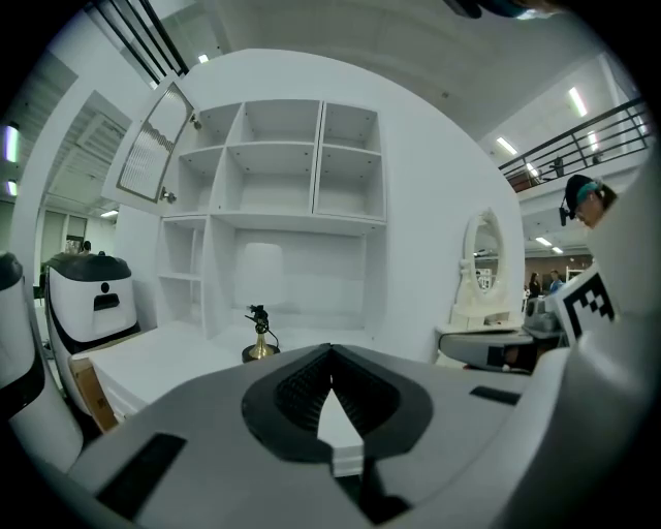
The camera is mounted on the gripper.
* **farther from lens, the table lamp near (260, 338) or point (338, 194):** point (338, 194)
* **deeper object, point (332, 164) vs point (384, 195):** point (332, 164)
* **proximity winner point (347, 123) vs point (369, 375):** point (369, 375)
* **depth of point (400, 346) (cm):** 83
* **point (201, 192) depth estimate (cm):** 71
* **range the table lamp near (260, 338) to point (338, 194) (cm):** 75
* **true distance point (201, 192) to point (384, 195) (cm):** 98
